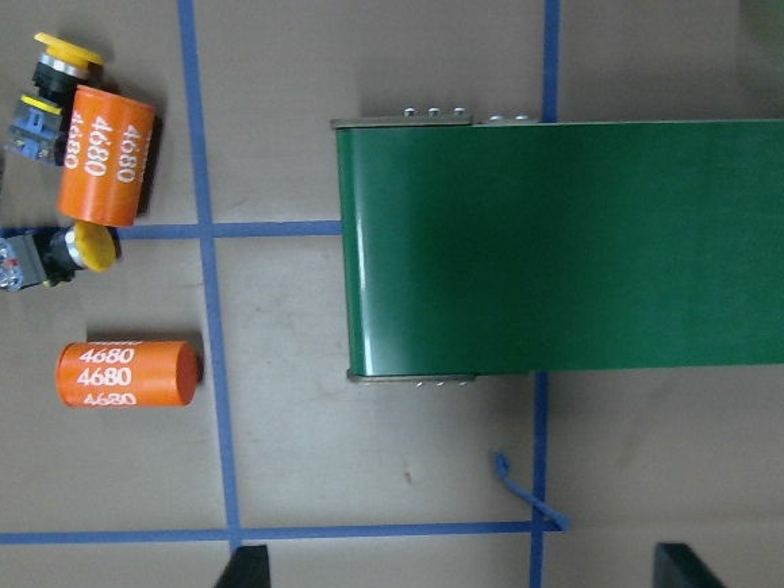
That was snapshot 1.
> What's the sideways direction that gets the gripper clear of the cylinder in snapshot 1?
Right
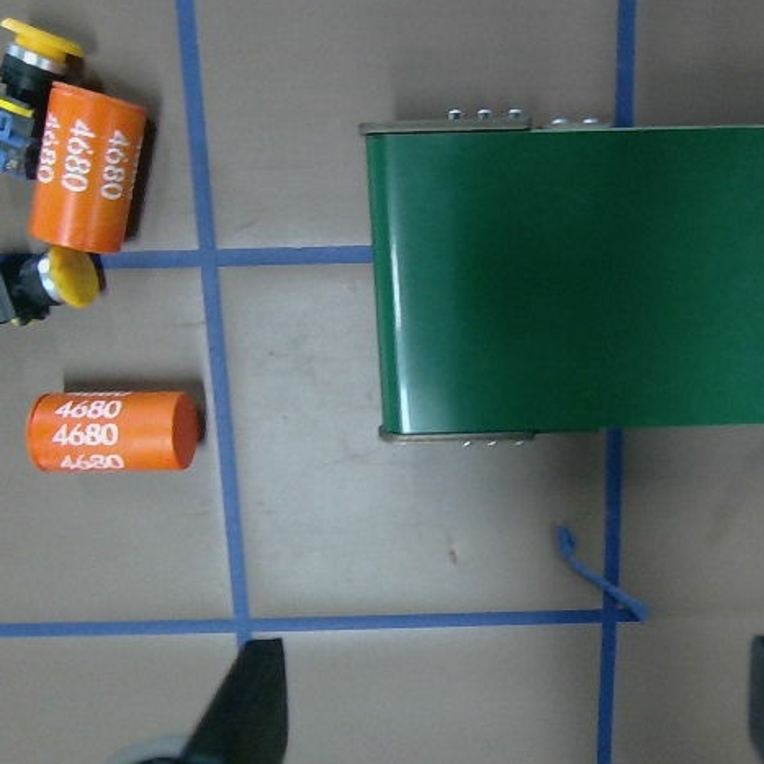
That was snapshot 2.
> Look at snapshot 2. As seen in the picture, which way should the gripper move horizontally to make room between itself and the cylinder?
Right
